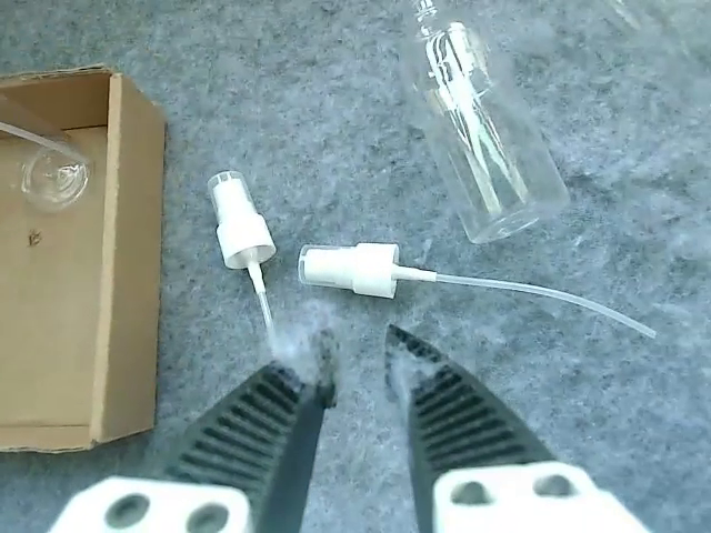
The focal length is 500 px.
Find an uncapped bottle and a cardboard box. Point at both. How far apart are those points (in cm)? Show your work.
Uncapped bottle: at (486, 150), depth ≈ 22.5 cm
Cardboard box: at (126, 279), depth ≈ 20.4 cm
Gap in the image plane ≈ 16.2 cm
Depth gap = 22.5 - 20.4 = 2.1 cm
Straight-line distance = sqrt(gap in the image plane^2 + depth gap^2) = sqrt(16.2^2 + 2.1^2) = 16.3 cm
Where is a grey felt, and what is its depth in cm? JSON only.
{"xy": [622, 445], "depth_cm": 19.7}
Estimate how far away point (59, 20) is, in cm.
27.2
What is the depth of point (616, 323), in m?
0.205
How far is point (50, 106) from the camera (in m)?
0.232
